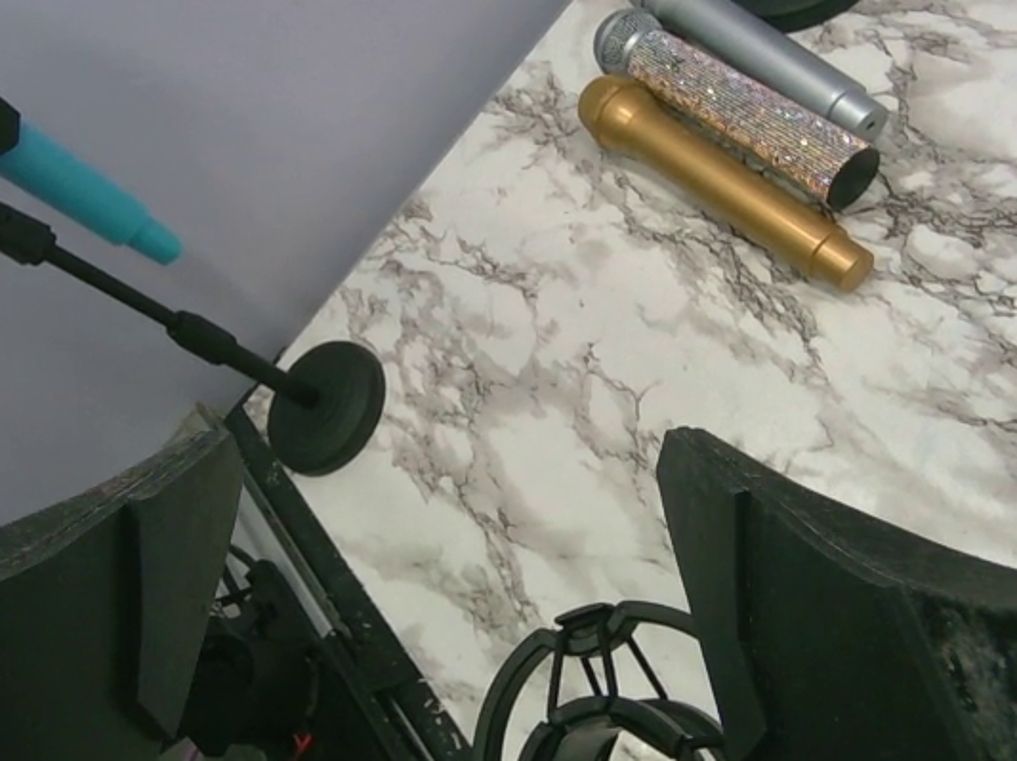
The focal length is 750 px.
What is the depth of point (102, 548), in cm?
9.4
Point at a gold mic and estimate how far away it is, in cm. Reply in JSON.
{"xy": [622, 117], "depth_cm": 49.2}
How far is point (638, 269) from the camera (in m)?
0.487
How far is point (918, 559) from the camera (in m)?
0.080
